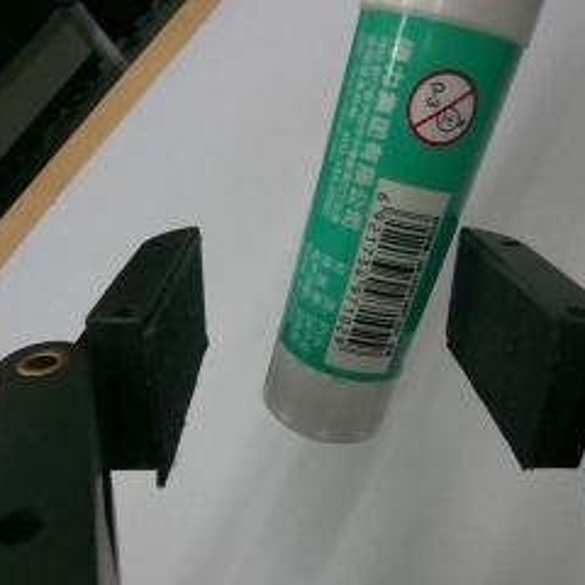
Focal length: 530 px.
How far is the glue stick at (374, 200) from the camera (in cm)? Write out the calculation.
True size ≈ 2.7 cm
Edge pixels: (316, 180), (457, 230)
Apparent size = sqrt((457 - 316)^2 + (230 - 180)^2) = 150 px
Distance from the camera = focal length * true size / apparent size = 530 * 2.7 / 150 = 9.5 cm
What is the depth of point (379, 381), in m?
0.118
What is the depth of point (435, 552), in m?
0.155
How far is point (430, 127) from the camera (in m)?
0.085
